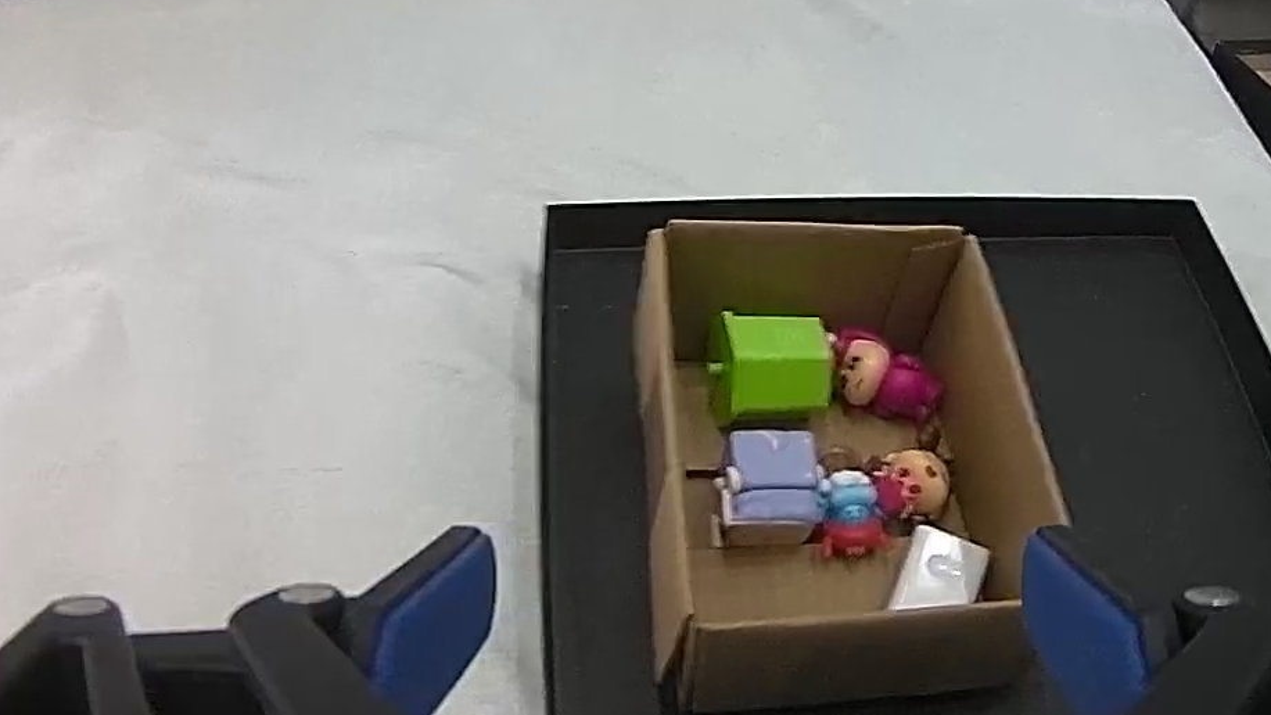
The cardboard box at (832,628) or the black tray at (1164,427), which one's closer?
cardboard box
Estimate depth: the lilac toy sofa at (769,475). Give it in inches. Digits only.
17.9
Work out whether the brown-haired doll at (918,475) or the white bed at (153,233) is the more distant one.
white bed
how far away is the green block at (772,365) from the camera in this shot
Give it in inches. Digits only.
19.2
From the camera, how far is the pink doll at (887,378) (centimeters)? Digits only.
51.8
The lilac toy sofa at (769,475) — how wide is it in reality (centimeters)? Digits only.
4.4
